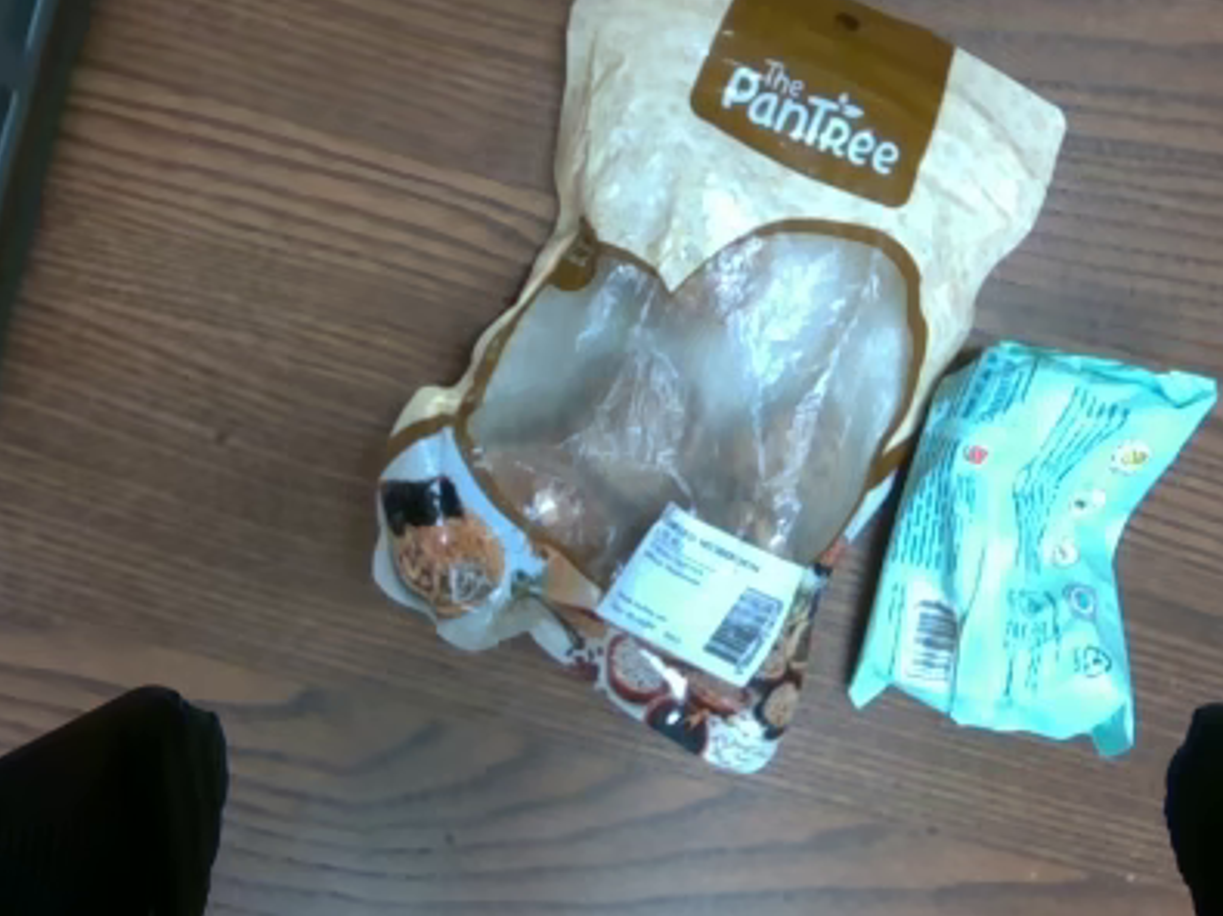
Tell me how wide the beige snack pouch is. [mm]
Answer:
Roughly 120 millimeters
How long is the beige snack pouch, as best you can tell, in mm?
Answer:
Roughly 211 millimeters
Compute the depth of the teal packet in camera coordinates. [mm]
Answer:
Roughly 285 millimeters
